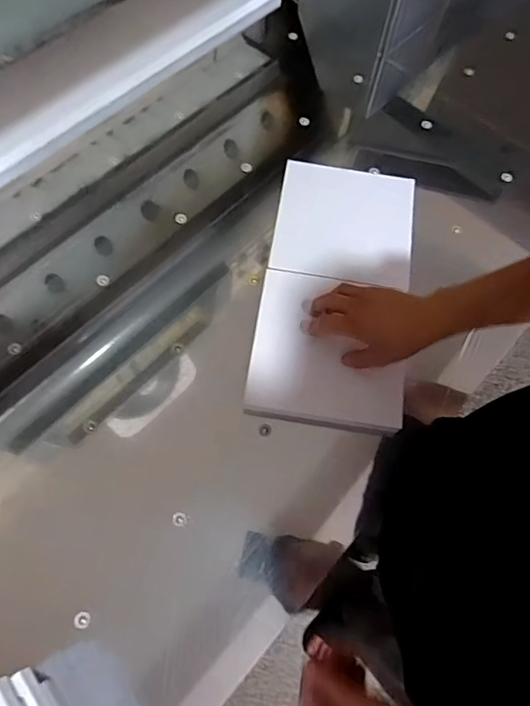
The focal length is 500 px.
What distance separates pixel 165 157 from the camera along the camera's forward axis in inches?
38.93

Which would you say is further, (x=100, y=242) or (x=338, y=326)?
(x=100, y=242)

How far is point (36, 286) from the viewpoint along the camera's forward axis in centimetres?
92.2

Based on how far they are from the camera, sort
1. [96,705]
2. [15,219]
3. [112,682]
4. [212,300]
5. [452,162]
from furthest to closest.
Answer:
1. [212,300]
2. [452,162]
3. [15,219]
4. [112,682]
5. [96,705]

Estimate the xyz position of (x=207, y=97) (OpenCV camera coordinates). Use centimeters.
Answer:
(-11.8, -53.1, 102.6)

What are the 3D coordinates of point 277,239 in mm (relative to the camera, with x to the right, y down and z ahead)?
(18, -165, 718)

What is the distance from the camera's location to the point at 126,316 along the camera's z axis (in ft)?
3.51

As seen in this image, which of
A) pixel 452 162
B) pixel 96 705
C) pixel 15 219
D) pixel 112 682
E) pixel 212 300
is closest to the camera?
pixel 96 705

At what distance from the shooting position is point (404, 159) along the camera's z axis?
3.539ft

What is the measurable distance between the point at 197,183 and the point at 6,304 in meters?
0.45

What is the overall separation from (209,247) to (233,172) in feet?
0.58

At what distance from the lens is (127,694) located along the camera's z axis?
65.6cm

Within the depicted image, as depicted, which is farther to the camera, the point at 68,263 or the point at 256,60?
the point at 256,60

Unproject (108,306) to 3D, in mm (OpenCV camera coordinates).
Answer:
(-325, -97, 1031)

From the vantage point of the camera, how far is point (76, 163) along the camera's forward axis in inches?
36.17

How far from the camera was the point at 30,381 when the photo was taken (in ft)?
3.18

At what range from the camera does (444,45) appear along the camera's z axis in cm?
103.5

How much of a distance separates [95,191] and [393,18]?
605mm

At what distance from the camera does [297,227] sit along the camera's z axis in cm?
71.1

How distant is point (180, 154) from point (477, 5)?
0.63 meters

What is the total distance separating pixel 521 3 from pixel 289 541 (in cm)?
121.7

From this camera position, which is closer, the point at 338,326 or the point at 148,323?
the point at 338,326

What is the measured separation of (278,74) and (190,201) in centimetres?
34.2
